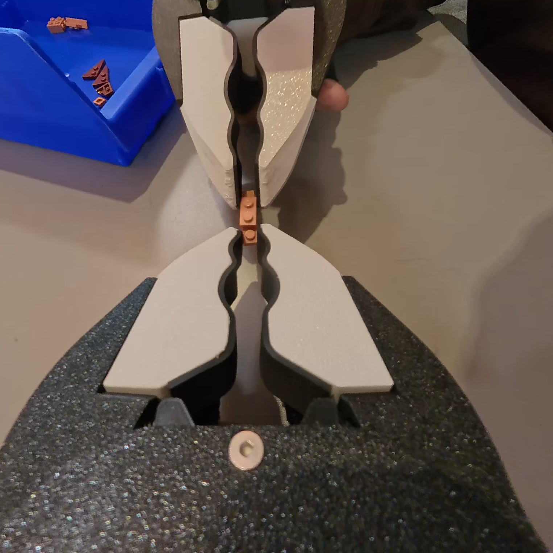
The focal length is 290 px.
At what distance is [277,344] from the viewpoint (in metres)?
0.07

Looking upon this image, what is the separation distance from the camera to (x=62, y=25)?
0.942ft

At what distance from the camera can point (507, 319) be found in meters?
0.17

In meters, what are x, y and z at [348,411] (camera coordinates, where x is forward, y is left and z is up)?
(0.064, -0.014, -0.027)

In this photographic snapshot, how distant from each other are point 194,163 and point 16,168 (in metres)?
0.15

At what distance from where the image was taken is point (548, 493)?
0.14m

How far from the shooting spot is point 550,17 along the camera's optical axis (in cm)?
20.0

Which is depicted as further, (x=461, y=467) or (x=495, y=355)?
(x=495, y=355)

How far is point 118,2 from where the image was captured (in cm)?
26.9

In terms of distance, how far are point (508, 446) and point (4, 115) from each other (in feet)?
1.19

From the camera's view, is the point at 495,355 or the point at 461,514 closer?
the point at 461,514

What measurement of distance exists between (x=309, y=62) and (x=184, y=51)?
6.0 centimetres

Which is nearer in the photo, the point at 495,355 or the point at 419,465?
the point at 419,465

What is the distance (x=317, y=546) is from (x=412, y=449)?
0.97 inches

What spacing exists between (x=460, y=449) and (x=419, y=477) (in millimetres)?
13

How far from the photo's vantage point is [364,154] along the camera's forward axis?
0.22 m

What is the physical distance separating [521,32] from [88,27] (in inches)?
16.70

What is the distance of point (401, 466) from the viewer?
0.05 metres

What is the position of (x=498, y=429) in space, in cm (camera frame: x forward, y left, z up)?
(15.0, -9.8, -6.7)

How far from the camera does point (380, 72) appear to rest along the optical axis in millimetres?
252

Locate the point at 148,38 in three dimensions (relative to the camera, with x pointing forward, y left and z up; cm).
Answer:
(28.2, 14.1, 26.1)
